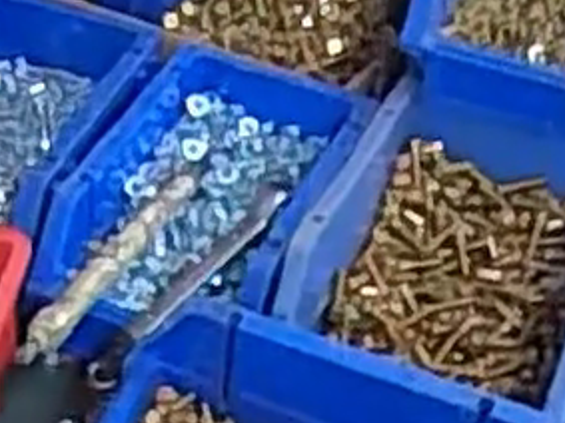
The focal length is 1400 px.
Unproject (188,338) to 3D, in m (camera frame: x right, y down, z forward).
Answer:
(-0.036, 0.049, 0.543)

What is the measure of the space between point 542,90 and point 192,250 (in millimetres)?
170

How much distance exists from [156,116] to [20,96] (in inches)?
3.14

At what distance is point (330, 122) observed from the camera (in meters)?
0.658

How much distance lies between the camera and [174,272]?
614 mm

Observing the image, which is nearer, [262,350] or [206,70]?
[262,350]

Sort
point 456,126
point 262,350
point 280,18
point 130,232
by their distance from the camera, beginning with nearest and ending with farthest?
point 262,350
point 130,232
point 456,126
point 280,18

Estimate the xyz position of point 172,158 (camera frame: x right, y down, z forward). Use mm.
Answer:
(-51, -25, 650)

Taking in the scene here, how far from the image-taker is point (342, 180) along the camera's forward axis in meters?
0.608

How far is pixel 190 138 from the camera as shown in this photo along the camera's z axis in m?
0.661

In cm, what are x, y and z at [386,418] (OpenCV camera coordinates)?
(3.8, 7.7, 52.6)

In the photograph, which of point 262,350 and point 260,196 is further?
point 260,196

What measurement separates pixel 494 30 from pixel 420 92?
62 millimetres

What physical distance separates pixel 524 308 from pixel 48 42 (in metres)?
0.269

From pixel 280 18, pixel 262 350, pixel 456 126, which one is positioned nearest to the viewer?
pixel 262 350

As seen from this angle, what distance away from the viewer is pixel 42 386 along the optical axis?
58.3 cm

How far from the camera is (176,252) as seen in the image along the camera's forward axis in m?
0.619

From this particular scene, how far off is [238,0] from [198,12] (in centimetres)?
2.3

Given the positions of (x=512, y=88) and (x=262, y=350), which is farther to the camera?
(x=512, y=88)

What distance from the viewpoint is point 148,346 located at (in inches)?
21.55

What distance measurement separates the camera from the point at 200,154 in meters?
0.657

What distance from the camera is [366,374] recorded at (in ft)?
1.701

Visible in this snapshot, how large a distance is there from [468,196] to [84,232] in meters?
0.179
